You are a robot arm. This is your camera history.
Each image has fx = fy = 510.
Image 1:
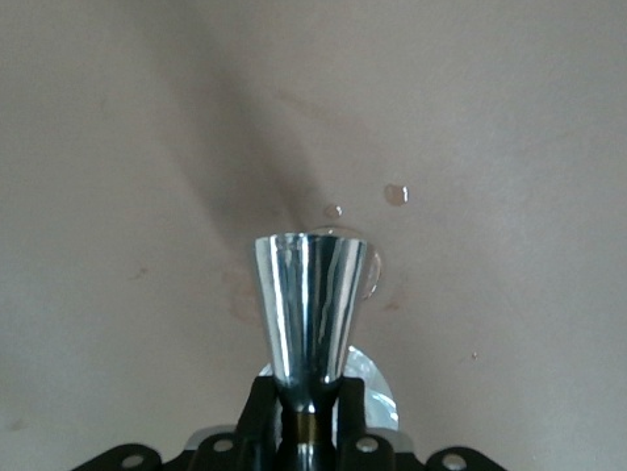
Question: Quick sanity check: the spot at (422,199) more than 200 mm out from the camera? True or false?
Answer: true

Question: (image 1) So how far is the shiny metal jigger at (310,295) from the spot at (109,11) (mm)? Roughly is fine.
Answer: 244

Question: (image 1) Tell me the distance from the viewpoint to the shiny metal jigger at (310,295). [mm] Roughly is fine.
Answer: 137

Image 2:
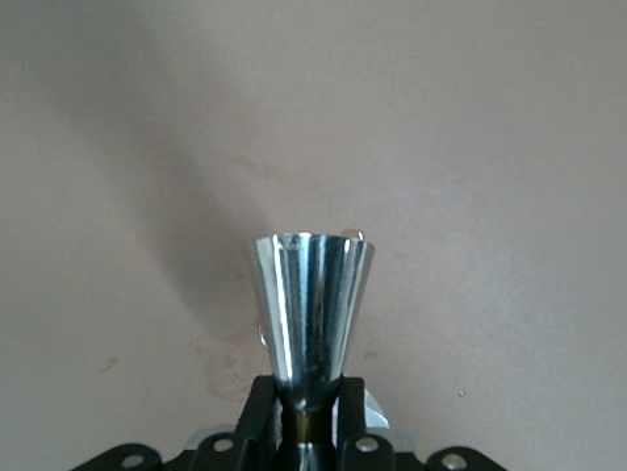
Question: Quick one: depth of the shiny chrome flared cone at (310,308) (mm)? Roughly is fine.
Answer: 137

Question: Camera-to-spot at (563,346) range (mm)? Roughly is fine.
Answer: 386

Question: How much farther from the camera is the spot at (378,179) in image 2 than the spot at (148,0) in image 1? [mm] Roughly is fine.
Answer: 55

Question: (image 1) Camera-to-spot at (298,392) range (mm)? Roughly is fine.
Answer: 141

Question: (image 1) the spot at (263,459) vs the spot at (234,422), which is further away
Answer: spot at (234,422)

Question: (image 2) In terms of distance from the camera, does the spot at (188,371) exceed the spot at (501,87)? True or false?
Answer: true

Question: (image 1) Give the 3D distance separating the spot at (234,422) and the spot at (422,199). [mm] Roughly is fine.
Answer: 268

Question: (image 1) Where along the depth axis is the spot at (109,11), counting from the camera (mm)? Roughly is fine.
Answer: 296

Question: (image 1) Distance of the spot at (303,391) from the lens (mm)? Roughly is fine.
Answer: 141

